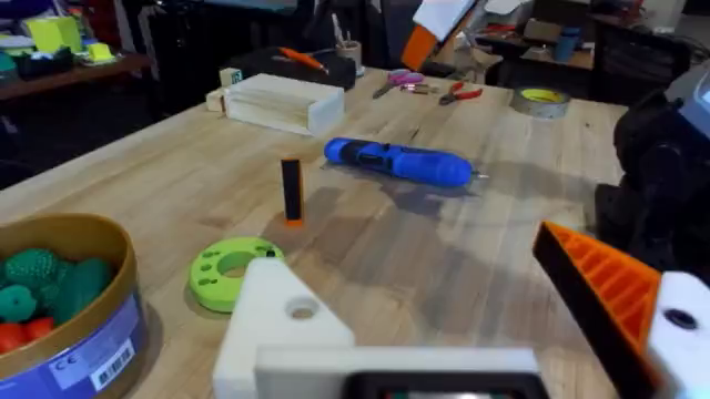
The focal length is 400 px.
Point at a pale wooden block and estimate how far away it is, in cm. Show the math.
Location: (286, 104)
Edge pixels: (225, 93), (343, 114)
Size in the image = √((343 - 225)² + (114 - 93)²) = 120 px
Physical size ≈ 21.4 cm
Depth = focal length × physical size / size in the image = 400 × 21.4 / 120 = 71.3 cm
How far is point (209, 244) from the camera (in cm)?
43.9
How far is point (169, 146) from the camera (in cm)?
63.5
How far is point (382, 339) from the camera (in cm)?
34.0
